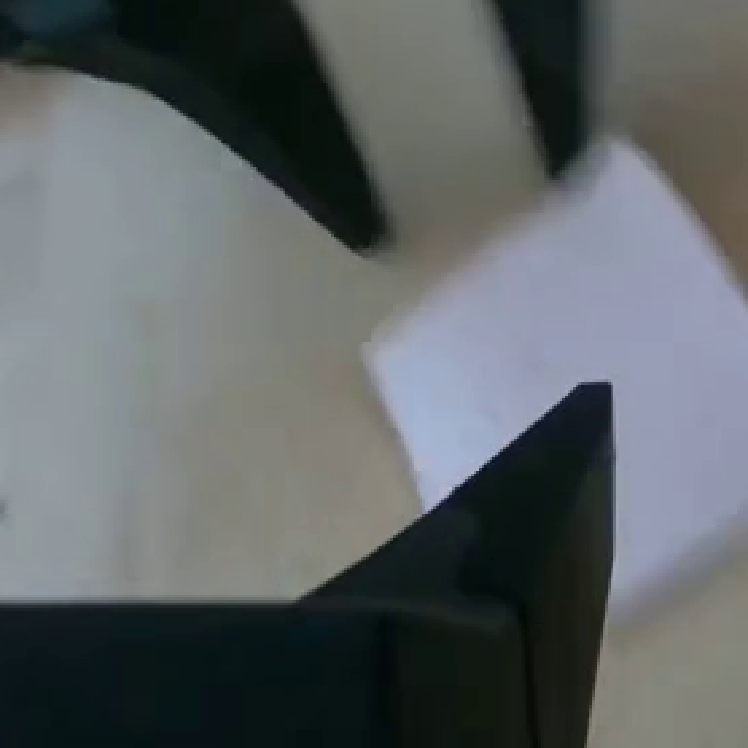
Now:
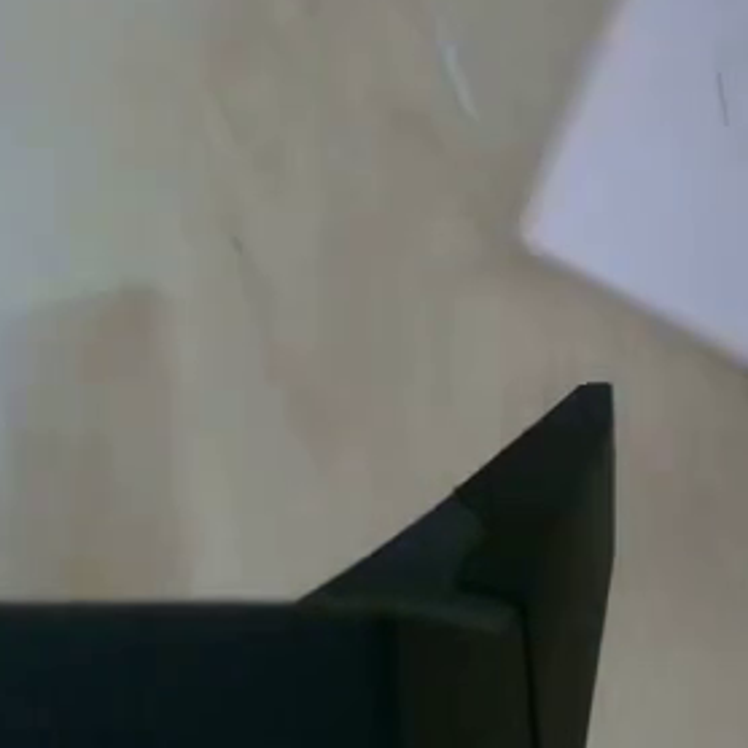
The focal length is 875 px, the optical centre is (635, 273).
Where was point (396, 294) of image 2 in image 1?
out of view
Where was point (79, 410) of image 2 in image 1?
out of view
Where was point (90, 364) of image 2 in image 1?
out of view
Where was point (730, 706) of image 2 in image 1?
out of view
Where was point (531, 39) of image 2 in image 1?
hidden
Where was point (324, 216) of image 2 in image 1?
out of view
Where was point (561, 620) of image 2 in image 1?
on the gripper
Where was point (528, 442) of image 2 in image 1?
on the gripper
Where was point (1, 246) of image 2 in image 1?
out of view
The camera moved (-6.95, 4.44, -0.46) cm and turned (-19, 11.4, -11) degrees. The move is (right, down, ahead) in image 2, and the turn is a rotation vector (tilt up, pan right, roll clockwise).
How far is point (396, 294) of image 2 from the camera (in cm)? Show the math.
Same point in image 1: out of view, so can't triangulate
Estimated depth ≈ 17.2 cm
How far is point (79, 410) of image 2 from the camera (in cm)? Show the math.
Same point in image 1: out of view, so can't triangulate
Estimated depth ≈ 18.3 cm
